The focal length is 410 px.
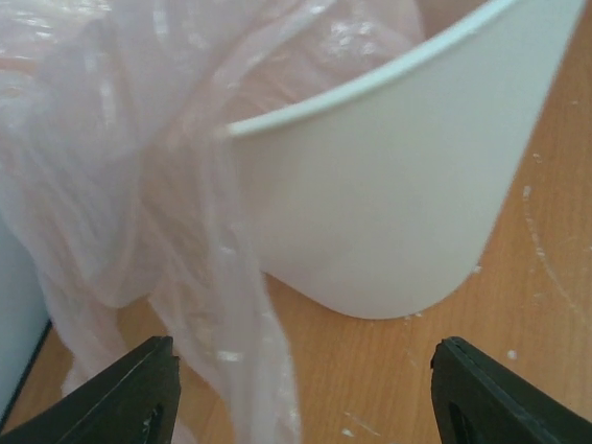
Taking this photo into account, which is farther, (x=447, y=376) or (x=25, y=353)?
(x=25, y=353)

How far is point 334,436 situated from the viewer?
0.314 meters

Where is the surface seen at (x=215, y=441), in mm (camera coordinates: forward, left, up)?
(342, 67, -183)

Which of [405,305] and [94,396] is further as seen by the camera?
[405,305]

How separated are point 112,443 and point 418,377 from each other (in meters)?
0.285

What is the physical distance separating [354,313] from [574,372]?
0.157 metres

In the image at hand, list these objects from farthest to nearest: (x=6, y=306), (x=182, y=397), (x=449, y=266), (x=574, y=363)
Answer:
(x=6, y=306) → (x=182, y=397) → (x=574, y=363) → (x=449, y=266)

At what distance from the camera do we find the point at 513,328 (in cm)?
30.4

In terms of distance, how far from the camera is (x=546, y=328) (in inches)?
11.69

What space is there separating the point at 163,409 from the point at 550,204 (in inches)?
13.54

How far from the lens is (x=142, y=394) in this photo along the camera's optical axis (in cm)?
7.8

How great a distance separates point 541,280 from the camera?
311 mm

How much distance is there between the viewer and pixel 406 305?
293mm

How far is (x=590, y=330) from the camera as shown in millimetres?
288

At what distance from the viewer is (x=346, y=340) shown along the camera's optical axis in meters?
0.341

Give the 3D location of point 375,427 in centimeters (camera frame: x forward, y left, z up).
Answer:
(30.8, -6.0, -15.5)

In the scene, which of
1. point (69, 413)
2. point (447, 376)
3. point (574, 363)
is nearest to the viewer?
point (69, 413)

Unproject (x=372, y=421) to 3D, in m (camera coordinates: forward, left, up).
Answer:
(0.310, -0.058, -0.151)

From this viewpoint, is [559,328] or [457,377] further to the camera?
[559,328]

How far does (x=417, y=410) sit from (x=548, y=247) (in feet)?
0.536

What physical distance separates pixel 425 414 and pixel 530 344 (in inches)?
3.66

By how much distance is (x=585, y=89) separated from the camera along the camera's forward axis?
0.360m

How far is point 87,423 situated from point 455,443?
0.070 metres
